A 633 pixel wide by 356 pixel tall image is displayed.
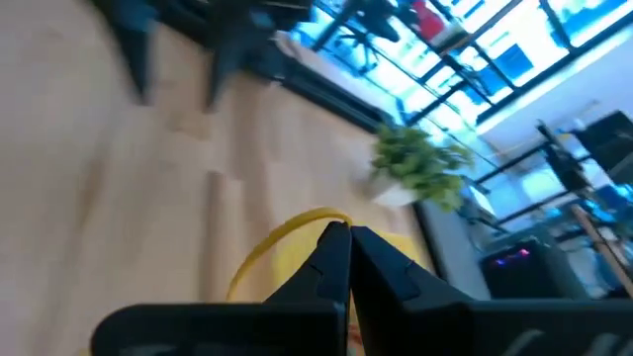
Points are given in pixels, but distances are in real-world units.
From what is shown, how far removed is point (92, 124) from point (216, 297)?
7.63 inches

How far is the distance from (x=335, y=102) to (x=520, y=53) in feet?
13.917

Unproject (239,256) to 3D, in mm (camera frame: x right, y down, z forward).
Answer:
(-81, 77, 319)

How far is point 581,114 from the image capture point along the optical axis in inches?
153.38

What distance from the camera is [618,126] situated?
263.3 cm

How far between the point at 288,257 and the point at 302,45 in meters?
0.455

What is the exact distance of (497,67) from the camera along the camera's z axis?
397.9 cm

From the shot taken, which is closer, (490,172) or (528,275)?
(528,275)

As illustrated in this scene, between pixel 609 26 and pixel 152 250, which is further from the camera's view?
pixel 609 26

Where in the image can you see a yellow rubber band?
[282,239]

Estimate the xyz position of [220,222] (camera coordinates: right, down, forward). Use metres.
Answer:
(-0.103, 0.044, 0.325)

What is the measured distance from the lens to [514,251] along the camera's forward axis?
270.0 centimetres

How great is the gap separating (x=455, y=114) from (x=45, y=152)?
4617 millimetres

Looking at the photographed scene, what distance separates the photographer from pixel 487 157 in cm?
414.7

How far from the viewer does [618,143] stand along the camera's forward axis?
2.562 m

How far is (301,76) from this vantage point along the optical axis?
56.9cm

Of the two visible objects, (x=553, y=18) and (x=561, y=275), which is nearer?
(x=561, y=275)

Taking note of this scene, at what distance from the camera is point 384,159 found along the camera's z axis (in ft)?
1.561
